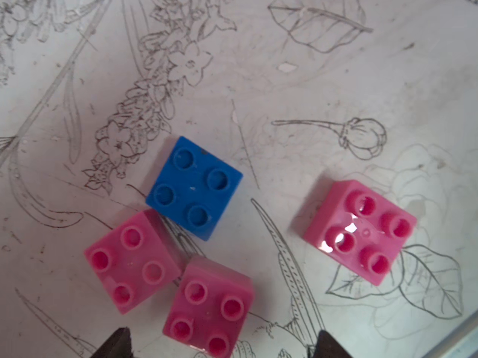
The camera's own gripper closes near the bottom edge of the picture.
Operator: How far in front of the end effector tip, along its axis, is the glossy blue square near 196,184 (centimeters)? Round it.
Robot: approximately 4 centimeters
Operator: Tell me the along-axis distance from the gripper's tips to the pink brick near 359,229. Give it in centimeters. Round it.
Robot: approximately 3 centimeters
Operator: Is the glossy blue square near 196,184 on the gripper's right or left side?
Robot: left
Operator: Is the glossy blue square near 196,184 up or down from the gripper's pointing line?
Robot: up
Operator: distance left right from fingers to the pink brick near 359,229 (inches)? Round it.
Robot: right by 2 inches
